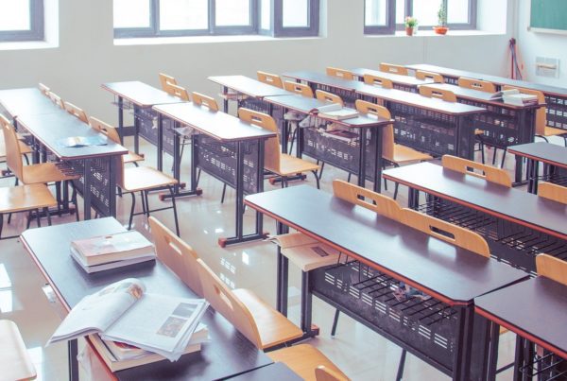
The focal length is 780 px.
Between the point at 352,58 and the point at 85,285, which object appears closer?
the point at 85,285

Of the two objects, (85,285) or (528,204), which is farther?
(528,204)

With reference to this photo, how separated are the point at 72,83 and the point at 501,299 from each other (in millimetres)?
6399

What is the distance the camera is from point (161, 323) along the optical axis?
7.13 feet

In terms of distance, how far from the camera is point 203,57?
8.70 metres

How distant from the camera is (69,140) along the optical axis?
186 inches

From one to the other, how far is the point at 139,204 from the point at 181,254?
342cm

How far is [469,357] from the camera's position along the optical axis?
2584 millimetres

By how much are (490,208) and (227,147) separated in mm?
2443

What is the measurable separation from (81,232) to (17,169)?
218cm

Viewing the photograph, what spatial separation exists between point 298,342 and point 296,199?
70 cm

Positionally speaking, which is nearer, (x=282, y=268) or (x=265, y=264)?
(x=282, y=268)

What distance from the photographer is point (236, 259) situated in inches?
194

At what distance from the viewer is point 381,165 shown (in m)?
5.57

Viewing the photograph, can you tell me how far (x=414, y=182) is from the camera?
3895mm

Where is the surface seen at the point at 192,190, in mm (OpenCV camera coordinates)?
(-735, 0, 6324)

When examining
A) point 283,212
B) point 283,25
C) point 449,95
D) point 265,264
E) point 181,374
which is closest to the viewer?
point 181,374

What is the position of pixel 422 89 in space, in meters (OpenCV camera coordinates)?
(1.19, -0.87, 6.72)

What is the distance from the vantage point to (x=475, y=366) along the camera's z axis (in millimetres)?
2666

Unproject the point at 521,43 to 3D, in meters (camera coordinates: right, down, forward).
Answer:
(3.34, -2.07, 11.02)

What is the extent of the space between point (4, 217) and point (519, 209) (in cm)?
381

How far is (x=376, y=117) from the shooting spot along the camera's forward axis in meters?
5.62

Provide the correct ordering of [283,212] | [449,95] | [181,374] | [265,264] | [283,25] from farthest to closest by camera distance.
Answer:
[283,25] → [449,95] → [265,264] → [283,212] → [181,374]
